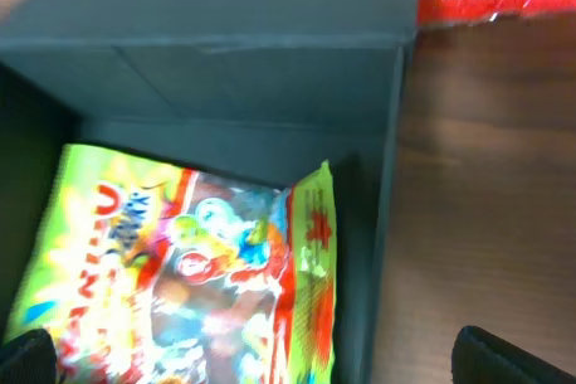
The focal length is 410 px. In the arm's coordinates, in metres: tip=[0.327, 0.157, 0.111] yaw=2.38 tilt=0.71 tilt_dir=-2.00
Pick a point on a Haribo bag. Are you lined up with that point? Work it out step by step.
Haribo bag: pixel (177, 290)
Going straight down, the gripper lands at: (303, 337)
Error right in the picture: about -0.064 m
Error up in the picture: about 0.021 m
Picture right, in the arm's axes = (cos(yaw), sin(yaw)) = (cos(2.38), sin(2.38)) = (-0.724, 0.690)
Picture up, in the arm's axes = (-sin(yaw), cos(yaw)) = (-0.690, -0.724)
Move = error right * picture right + error up * picture up = -0.064 * (-0.724, 0.690) + 0.021 * (-0.690, -0.724) = (0.032, -0.059) m
Goal = tip + move = (0.327, 0.157) + (0.032, -0.059) = (0.359, 0.098) m
Distance to move = sqrt(0.032^2 + (-0.059)^2) = 0.067 m
Lined up (within 0.02 m)? 0.067 >= 0.02, so no
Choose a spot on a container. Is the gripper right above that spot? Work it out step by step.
Container: pixel (230, 81)
Going straight down, the gripper lands at: (303, 337)
Error right in the picture: about -0.027 m
Error up in the picture: about 0.112 m
Picture right, in the arm's axes = (cos(yaw), sin(yaw)) = (cos(2.38), sin(2.38)) = (-0.724, 0.690)
Picture up, in the arm's axes = (-sin(yaw), cos(yaw)) = (-0.690, -0.724)
Move = error right * picture right + error up * picture up = -0.027 * (-0.724, 0.690) + 0.112 * (-0.690, -0.724) = (-0.058, -0.100) m
Goal = tip + move = (0.327, 0.157) + (-0.058, -0.100) = (0.269, 0.057) m
Distance to move = sqrt((-0.058)^2 + (-0.100)^2) = 0.116 m
Lined up (within 0.02 m)? 0.116 >= 0.02, so no
